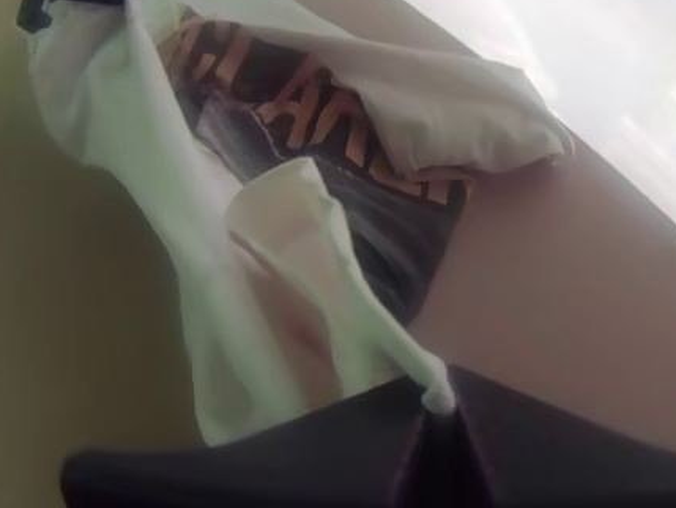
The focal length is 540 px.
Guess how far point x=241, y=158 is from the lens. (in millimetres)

400 mm.

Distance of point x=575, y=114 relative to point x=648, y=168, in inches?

5.3 in.

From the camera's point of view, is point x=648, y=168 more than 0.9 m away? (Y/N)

N.

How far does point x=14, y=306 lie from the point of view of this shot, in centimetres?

33.7 cm.

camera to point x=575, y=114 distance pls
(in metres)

0.721 m.

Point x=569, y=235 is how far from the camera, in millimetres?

430 mm.

